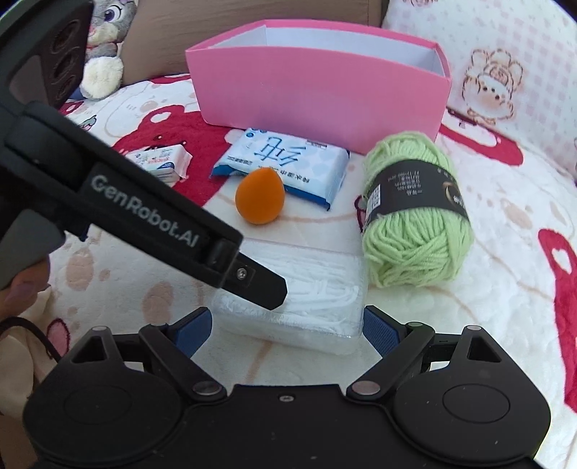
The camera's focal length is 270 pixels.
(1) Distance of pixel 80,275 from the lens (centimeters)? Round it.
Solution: 19 cm.
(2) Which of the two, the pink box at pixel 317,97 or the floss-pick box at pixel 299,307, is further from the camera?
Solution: The pink box.
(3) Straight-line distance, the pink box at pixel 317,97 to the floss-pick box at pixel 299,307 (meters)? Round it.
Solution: 0.21 m.
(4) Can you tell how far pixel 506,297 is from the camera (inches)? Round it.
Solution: 6 in.
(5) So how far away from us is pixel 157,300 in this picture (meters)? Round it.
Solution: 0.18 m.
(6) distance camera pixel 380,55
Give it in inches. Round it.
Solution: 12 in.
